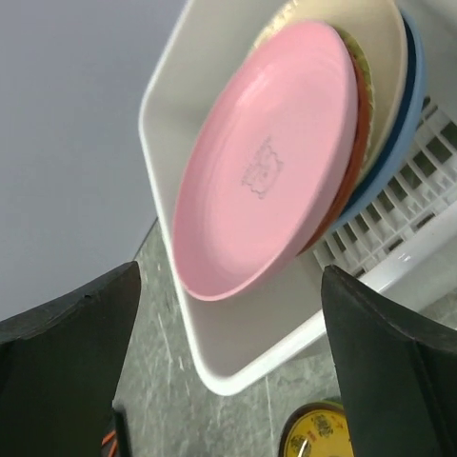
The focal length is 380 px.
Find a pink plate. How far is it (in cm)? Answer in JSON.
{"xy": [265, 173], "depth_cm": 26.8}
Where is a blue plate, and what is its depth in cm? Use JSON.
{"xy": [396, 149], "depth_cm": 23.3}
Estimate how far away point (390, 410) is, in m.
0.08
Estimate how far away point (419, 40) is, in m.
0.23
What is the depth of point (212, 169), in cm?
32.7
